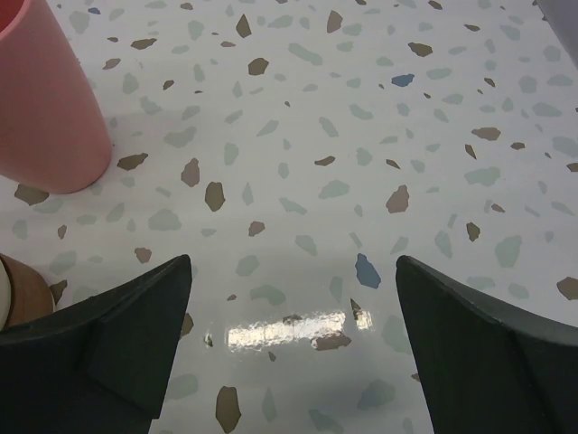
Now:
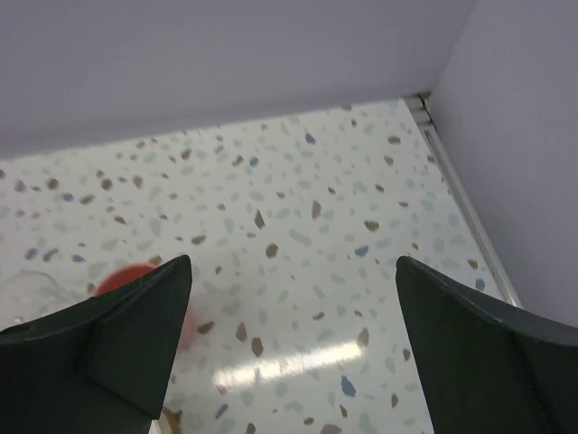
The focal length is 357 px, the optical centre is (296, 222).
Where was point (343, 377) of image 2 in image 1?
[361, 255]
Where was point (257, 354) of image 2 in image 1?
[214, 207]
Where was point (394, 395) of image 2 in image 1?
hidden
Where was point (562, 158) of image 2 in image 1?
out of view
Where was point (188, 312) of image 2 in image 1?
[107, 136]
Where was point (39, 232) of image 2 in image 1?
out of view
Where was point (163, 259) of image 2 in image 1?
[81, 63]
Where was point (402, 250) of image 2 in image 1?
[468, 85]
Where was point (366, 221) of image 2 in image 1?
[411, 43]
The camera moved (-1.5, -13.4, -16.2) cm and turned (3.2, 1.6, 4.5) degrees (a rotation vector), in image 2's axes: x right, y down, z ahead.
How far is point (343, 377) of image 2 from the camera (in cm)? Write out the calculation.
Same point in image 1: (361, 255)
Lens distortion: small
With the camera's turn undone = (361, 255) rotated by (-3.2, -1.6, -4.5) degrees = (354, 270)
Disparity in y = 270 - 377 = -107 px
Pixels from centre = 270 - 222 = 48 px
Depth = (focal length * move down - pixels from centre * move ahead) / disparity = (357 * (-13.4) - 48 * (-16.2)) / (-107) = (-4783.8 - (-777.6)) / (-107) = -4006.2 / (-107) = 37.4 cm
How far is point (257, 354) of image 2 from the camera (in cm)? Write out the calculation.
Same point in image 1: (214, 207)
Lens distortion: small
With the camera's turn undone = (214, 207) rotated by (-3.2, -1.6, -4.5) degrees = (203, 234)
Disparity in y = 234 - 354 = -120 px
Pixels from centre = 234 - 222 = 12 px
Depth = (focal length * move down - pixels from centre * move ahead) / disparity = (357 * (-13.4) - 12 * (-16.2)) / (-120) = (-4783.8 - (-194.4)) / (-120) = -4589.4 / (-120) = 38.2 cm
